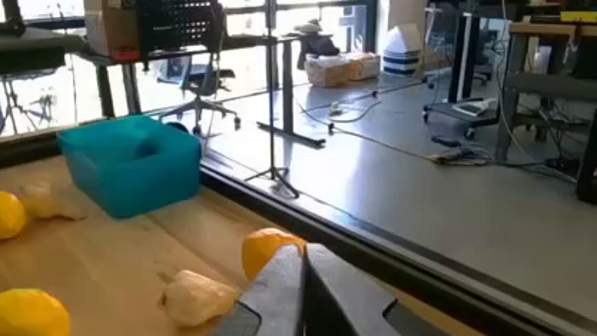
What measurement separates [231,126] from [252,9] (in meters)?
1.394

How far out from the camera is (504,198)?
2663 mm

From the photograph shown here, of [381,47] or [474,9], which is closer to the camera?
[474,9]

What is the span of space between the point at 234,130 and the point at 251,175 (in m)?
0.985

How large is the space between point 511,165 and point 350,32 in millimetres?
2847

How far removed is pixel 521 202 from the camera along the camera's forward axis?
2605 millimetres

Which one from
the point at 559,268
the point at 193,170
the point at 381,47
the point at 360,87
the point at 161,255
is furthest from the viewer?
the point at 381,47

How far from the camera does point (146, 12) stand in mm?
2327

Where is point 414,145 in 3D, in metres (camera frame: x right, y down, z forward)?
(0.842, -0.165, 3.478)

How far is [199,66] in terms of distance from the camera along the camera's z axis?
373.7 centimetres

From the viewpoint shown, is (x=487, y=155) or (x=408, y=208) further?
(x=487, y=155)

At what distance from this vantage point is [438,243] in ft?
7.143

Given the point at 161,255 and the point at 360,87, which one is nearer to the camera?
the point at 161,255

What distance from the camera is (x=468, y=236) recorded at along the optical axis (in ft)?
7.352

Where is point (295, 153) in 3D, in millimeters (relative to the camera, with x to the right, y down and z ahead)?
(-27, -101, 3353)

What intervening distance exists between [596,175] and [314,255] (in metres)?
2.949

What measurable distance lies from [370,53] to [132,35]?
11.904 feet

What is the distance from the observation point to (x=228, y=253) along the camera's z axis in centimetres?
43.4

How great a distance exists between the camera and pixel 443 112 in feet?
12.879

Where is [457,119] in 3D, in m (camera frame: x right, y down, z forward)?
(1.317, -0.403, 3.987)

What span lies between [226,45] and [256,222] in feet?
7.885

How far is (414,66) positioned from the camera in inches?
216.84

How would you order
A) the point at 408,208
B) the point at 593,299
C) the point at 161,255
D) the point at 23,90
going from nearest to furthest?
the point at 161,255, the point at 593,299, the point at 408,208, the point at 23,90
